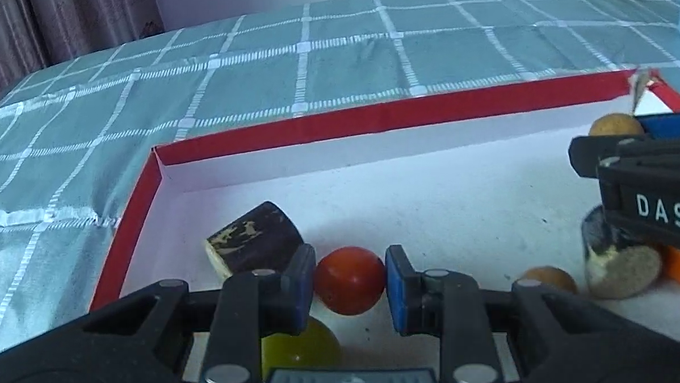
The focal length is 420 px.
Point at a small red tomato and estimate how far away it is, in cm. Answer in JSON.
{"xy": [349, 279], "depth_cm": 13.5}
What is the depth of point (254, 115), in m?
0.32
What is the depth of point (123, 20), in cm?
106.4
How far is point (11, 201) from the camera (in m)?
0.26
